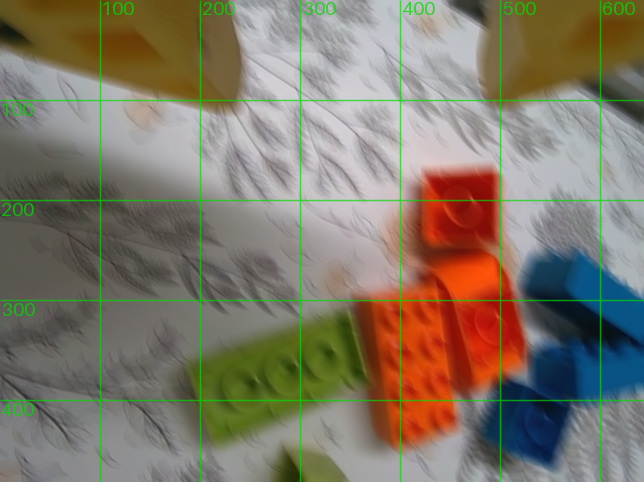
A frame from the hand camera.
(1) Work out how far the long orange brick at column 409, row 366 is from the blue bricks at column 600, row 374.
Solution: I'd say 9.8 cm.
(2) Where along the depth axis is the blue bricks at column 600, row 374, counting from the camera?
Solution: That's 21.3 cm.
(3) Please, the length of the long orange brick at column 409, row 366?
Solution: Maybe 6.1 cm.
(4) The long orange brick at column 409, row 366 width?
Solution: roughly 3.5 cm
